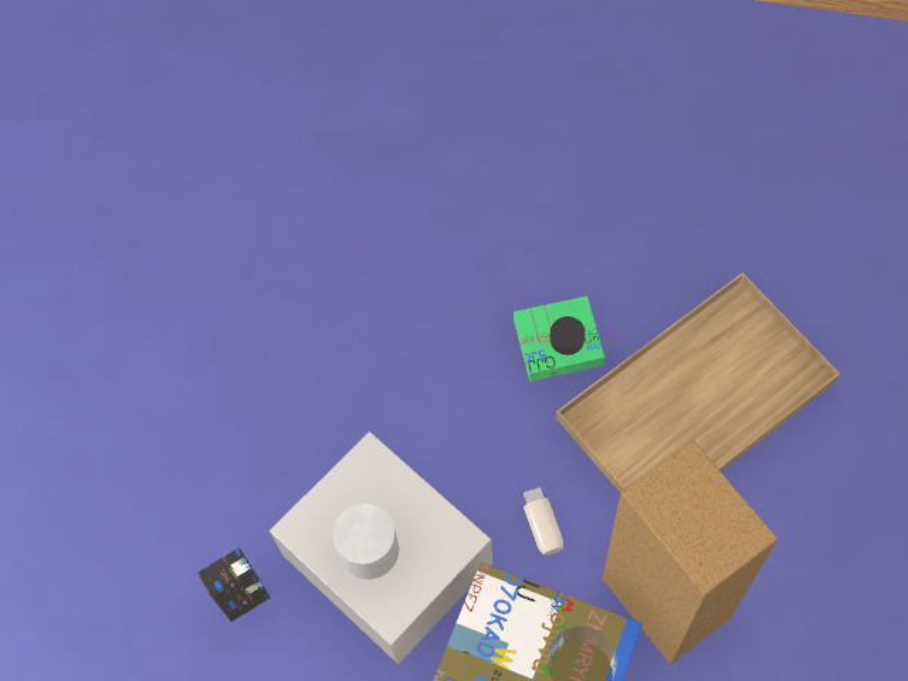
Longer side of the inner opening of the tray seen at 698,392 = 20 centimeters
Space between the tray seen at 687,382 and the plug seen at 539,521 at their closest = 5 centimeters
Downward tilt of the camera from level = 66°
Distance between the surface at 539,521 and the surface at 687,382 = 17 centimeters
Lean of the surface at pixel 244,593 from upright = 0°
